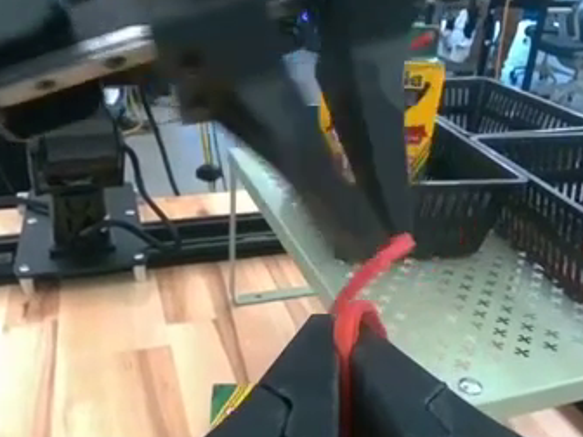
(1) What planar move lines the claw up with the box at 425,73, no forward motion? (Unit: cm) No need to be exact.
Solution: right 7 cm; up 3 cm
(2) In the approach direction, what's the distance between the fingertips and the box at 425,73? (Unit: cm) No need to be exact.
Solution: 26 cm
